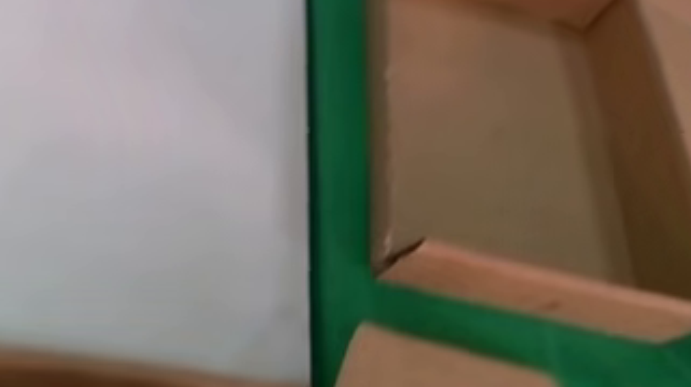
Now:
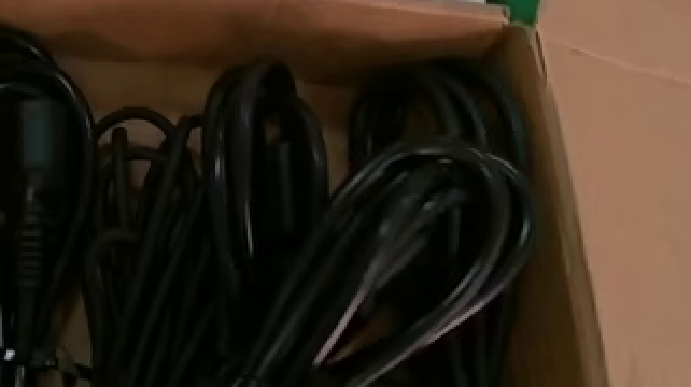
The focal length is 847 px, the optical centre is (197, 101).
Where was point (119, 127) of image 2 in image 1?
out of view
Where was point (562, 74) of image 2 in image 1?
out of view
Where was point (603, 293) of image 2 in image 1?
out of view
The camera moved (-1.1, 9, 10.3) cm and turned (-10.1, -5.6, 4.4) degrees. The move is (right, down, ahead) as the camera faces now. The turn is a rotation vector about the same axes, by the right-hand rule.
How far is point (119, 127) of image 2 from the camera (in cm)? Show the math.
Same point in image 1: out of view, so can't triangulate
Depth ≈ 27.9 cm
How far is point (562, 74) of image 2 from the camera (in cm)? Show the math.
Same point in image 1: out of view, so can't triangulate
Depth ≈ 29.4 cm
